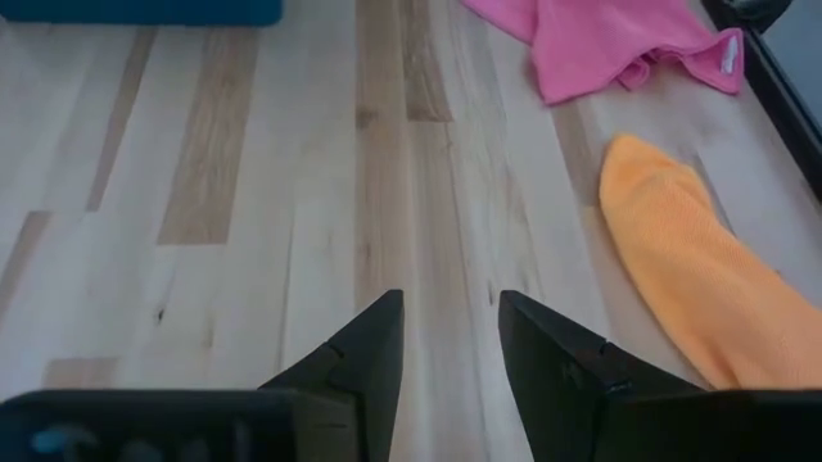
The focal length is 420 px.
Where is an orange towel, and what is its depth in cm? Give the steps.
Location: (740, 321)
Edge pixels: (657, 317), (740, 242)
Apparent size = sqrt((740 - 657)**2 + (317 - 242)**2) = 112 px
Real size ~ 7.5 cm
Distance from the camera = focal length * real size / apparent size = 420 * 7.5 / 112 = 28.1 cm
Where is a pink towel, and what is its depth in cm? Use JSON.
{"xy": [597, 39], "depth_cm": 41.0}
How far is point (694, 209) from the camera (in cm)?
29.0
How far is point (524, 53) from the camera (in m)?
0.411
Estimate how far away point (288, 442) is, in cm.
3.6
